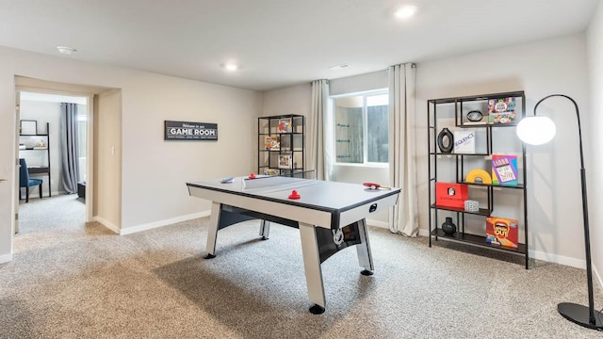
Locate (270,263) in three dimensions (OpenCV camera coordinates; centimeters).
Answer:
(-32, 98, 303)

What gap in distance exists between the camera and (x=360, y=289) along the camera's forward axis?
246 cm

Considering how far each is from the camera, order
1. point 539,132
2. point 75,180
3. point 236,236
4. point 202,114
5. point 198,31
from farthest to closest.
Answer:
point 75,180 > point 202,114 > point 236,236 > point 198,31 > point 539,132

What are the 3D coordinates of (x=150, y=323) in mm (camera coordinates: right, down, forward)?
(-1044, 1064, 1995)

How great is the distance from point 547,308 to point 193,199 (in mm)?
4578

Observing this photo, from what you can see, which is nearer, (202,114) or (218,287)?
(218,287)

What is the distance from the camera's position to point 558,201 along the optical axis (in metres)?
2.96

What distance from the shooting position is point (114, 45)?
3059 millimetres

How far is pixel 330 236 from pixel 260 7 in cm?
195

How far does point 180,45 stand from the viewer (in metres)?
3.11

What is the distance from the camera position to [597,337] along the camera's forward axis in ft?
5.98

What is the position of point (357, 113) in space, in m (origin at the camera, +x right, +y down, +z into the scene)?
(0.91, -0.91, 4.70)

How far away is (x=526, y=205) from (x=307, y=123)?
3.27m

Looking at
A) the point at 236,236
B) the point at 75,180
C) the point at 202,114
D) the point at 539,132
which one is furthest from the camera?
the point at 75,180

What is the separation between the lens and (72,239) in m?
3.77

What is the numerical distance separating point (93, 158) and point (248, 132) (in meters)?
2.58

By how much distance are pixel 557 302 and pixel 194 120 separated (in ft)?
16.0

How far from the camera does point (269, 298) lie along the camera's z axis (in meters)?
2.34

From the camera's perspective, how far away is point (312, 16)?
2439 millimetres

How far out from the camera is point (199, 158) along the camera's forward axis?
4.89 metres

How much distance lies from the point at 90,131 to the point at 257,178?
3.07m

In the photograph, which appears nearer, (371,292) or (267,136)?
(371,292)

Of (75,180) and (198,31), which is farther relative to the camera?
(75,180)
